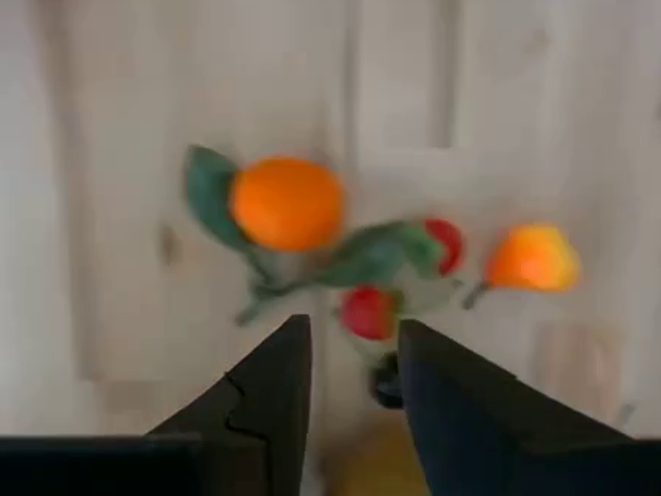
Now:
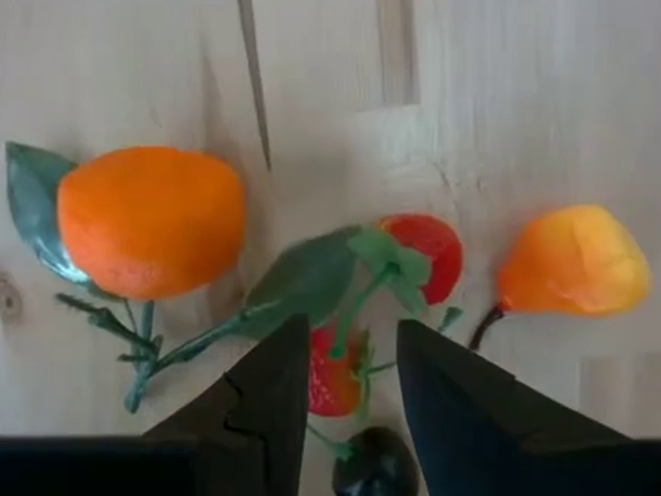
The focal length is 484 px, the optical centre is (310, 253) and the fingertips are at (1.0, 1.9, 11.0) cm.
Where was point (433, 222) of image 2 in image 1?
[451, 226]
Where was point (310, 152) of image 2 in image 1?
[382, 170]
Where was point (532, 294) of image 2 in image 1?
[508, 276]
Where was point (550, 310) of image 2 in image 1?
[518, 287]
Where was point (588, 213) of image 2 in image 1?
[548, 230]
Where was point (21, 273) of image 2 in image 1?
[178, 228]
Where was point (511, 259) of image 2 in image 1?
[497, 253]
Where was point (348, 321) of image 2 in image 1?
[388, 281]
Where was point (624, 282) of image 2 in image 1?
[565, 274]
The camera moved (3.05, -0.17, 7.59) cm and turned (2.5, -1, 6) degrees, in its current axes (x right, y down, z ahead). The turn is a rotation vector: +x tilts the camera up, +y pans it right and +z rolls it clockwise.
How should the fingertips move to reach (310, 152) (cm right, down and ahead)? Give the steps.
Same point in image 1: (382, 170)
Lens distortion: small
With the camera's turn undone = (382, 170) rotated by (-2.5, 1, -6) degrees = (382, 184)
Disparity in x = 382 − 310 = 72 px
Pixels from centre = 382 − 310 = 72 px
Depth = (focal length × move right − pixels from centre × move ahead) / disparity = (484 × 3.05 − 72 × 7.59) / 72 = (1476.2 − 546.48) / 72 = 929.72 / 72 = 12.9 cm
Right of the camera = (x − centre x) × depth / focal length = (310 − 310) × 12.9 / 484 = 0.0 cm
Down from the camera = (y − centre y) × depth / focal length = (152 − 253) × 12.9 / 484 = -2.7 cm
From the fingertips = (right, down, depth) − fingertips = (0.0, -2.7, 12.9) − (1.0, 1.9, 11.0) = (-1.0, -4.6, 1.9) cm
Would the fingertips close on that exact spot? no
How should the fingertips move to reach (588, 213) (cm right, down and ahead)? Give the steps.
Same point in image 1: (548, 230)
Lens distortion: small
With the camera's turn undone = (548, 230) rotated by (-2.5, 1, -6) degrees = (555, 226)
Disparity in x = 555 − 588 = -33 px
Pixels from centre = 555 − 310 = 245 px
Depth = (focal length × move right − pixels from centre × move ahead) / disparity = (484 × 3.05 − 245 × 7.59) / (-33) = (1476.2 − 1859.55) / (-33) = -383.35 / (-33) = 11.6 cm
Right of the camera = (x − centre x) × depth / focal length = (588 − 310) × 11.6 / 484 = 6.7 cm
Down from the camera = (y − centre y) × depth / focal length = (213 − 253) × 11.6 / 484 = -1.0 cm
From the fingertips = (right, down, depth) − fingertips = (6.7, -1.0, 11.6) − (1.0, 1.9, 11.0) = (5.7, -2.9, 0.6) cm
Would the fingertips close on that exact spot? no
